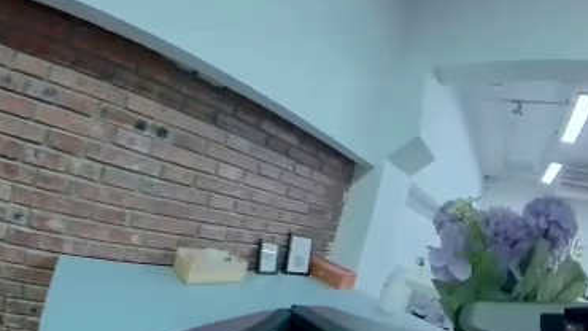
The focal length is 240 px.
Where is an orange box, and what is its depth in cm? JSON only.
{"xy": [331, 274], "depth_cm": 113.4}
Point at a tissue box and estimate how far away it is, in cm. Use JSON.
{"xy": [193, 264], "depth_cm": 70.0}
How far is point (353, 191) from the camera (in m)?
1.417
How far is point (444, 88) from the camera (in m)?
1.473
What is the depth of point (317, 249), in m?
1.323
